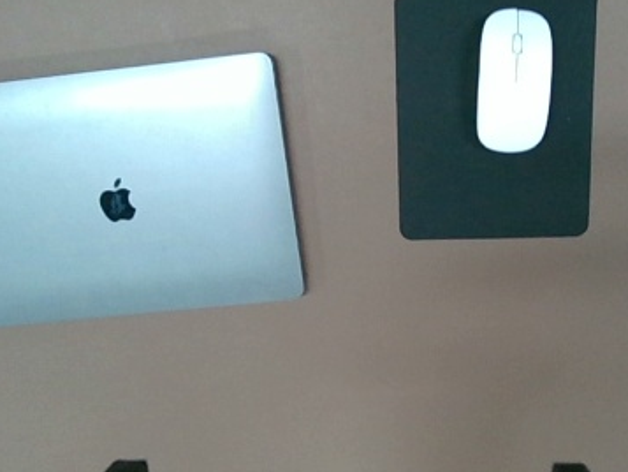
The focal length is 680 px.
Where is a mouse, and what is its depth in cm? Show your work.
Position in the image: (514, 69)
Opposite edges: (514, 7), (514, 152)
Size in pixels = 152 - 7 = 145 px
Real size: about 11.4 cm
Depth = focal length * real size / size in pixels = 680 * 11.4 / 145 = 53.5 cm
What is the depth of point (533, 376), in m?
0.631
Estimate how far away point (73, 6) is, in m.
0.559
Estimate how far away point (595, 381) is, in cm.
63.2
